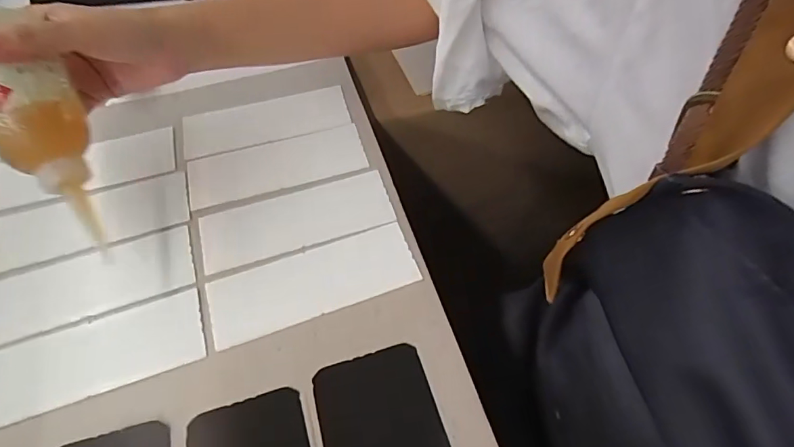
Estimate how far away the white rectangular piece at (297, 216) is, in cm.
38.6
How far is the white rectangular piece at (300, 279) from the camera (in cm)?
35.4
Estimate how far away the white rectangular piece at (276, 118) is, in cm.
45.7
